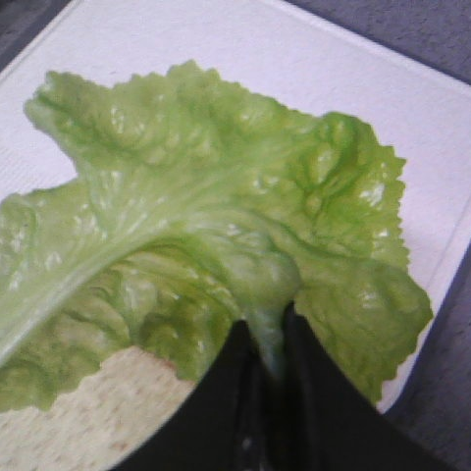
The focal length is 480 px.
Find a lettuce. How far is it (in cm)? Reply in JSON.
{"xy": [220, 205], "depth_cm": 12.4}
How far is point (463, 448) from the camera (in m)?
0.241
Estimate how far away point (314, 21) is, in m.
0.333
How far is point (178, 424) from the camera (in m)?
0.073
